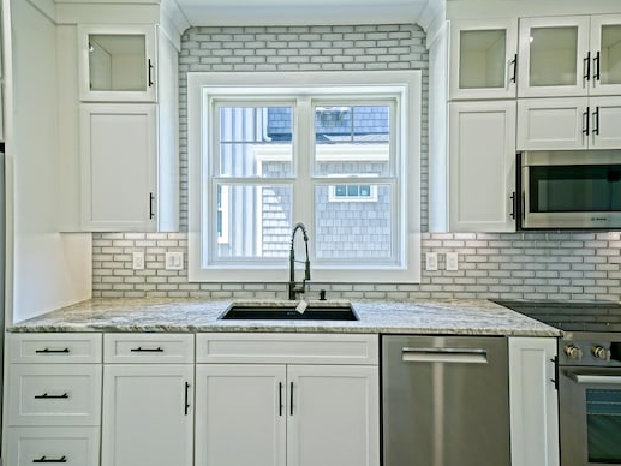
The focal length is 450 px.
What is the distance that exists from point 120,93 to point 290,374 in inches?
69.9

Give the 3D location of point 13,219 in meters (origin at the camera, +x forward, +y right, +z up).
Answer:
(2.12, -1.43, 0.07)

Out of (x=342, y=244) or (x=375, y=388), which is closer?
(x=375, y=388)

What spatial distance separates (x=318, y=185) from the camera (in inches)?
117

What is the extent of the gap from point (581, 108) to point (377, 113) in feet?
3.84

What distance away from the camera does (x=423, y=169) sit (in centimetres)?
284

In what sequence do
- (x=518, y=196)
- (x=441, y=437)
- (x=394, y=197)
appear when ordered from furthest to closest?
(x=394, y=197)
(x=518, y=196)
(x=441, y=437)

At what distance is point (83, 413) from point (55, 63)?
1870 mm

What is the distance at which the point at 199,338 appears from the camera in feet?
6.96

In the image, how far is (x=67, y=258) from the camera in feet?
8.54

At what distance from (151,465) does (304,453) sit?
724mm

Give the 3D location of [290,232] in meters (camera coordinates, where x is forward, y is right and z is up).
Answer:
(2.99, -0.14, 0.00)

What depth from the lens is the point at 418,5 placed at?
265cm

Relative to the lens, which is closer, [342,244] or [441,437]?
[441,437]

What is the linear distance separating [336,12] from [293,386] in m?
2.17

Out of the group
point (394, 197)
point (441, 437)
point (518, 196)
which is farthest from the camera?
point (394, 197)

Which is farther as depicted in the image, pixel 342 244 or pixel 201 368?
pixel 342 244

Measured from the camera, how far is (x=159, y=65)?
2498 mm

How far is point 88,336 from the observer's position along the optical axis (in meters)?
2.11

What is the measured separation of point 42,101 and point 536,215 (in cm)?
268

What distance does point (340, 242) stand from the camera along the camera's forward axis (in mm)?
2994

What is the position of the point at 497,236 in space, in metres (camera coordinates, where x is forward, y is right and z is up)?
(2.82, 1.18, -0.02)

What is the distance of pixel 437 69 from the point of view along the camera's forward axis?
2.62 metres
